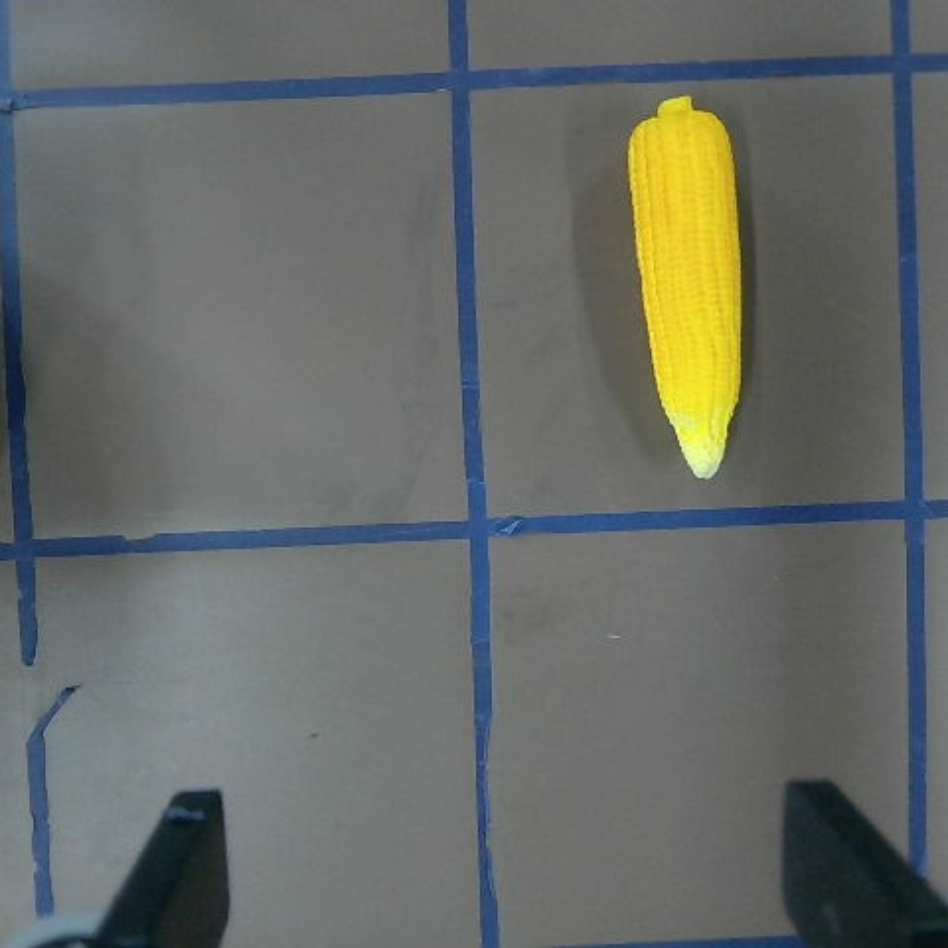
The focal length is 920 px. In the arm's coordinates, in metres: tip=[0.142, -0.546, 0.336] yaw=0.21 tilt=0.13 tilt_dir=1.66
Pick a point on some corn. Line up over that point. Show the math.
Corn: pixel (678, 149)
Where the gripper would land: (450, 597)
Error right in the picture ≈ 0.113 m
Error up in the picture ≈ 0.219 m
Picture right, in the arm's axes = (cos(yaw), sin(yaw)) = (cos(0.21), sin(0.21)) = (0.978, 0.208)
Picture up, in the arm's axes = (-sin(yaw), cos(yaw)) = (-0.208, 0.978)
Move = error right * picture right + error up * picture up = 0.113 * (0.978, 0.208) + 0.219 * (-0.208, 0.978) = (0.065, 0.238) m
New position = tip + move = (0.142, -0.546) + (0.065, 0.238) = (0.207, -0.308) m
Distance to move = sqrt(0.065^2 + 0.238^2) = 0.247 m
Lined up already (within 0.02 m)? 0.247 >= 0.02, so no
